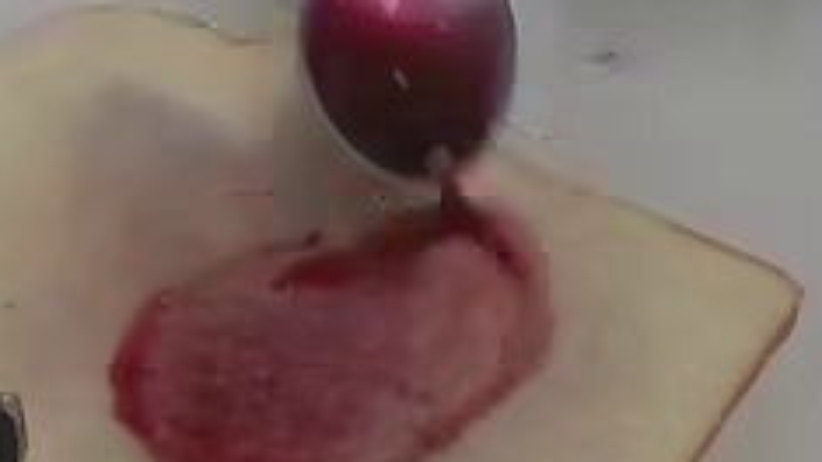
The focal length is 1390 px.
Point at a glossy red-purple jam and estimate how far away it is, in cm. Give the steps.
Position in the image: (323, 365)
Edges: (134, 433), (548, 293)
Size in pixels = sqrt((548 - 134)^2 + (433 - 293)^2) = 437 px
Actual size ≈ 6.4 cm
Depth = focal length * actual size / size in pixels = 1390 * 6.4 / 437 = 20.4 cm
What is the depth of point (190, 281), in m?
0.20
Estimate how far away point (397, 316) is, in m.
0.20
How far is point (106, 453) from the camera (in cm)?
18.4
